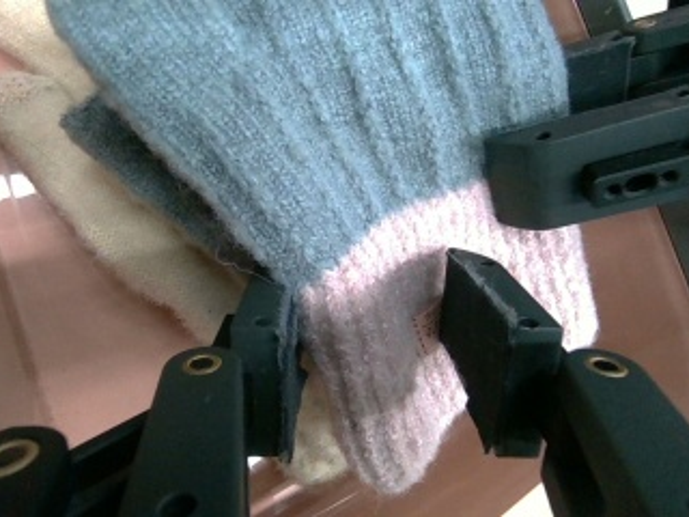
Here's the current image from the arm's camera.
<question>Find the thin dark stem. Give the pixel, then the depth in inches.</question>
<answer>not visible</answer>
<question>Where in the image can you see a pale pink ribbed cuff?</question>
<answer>416,345</answer>
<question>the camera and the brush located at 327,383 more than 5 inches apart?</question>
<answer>no brush in view</answer>
